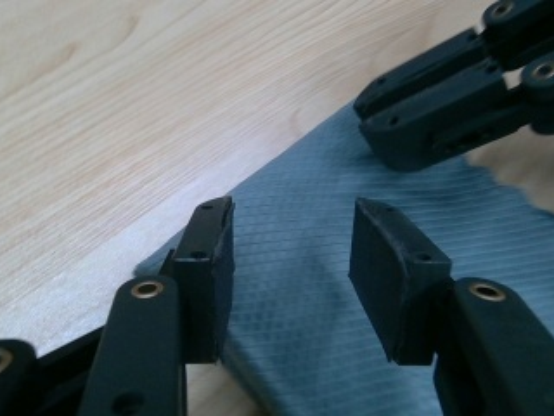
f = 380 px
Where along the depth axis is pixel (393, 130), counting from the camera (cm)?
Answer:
11.3 centimetres
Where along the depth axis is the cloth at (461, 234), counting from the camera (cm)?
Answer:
12.8 centimetres
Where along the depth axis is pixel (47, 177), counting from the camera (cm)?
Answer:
13.3 centimetres
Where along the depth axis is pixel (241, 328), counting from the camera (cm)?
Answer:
9.6 centimetres
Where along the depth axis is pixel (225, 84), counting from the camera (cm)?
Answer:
16.4 centimetres
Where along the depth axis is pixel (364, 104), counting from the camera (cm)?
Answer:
12.6 centimetres
